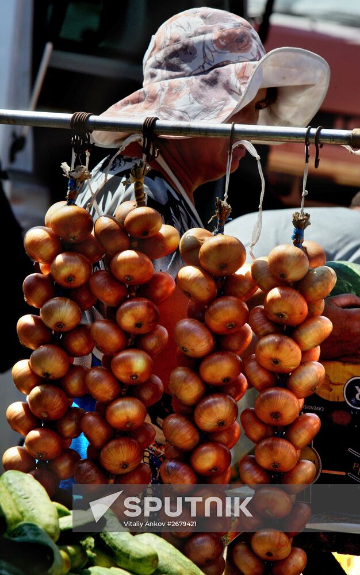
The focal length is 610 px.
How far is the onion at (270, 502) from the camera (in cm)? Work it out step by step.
Edge pixels: (252, 502), (292, 502)
True size ≈ 8.3 cm
Size in pixels = 292 − 252 = 40 px
Depth = focal length × true size ÷ size in pixels = 610 × 8.3 ÷ 40 = 126.6 cm
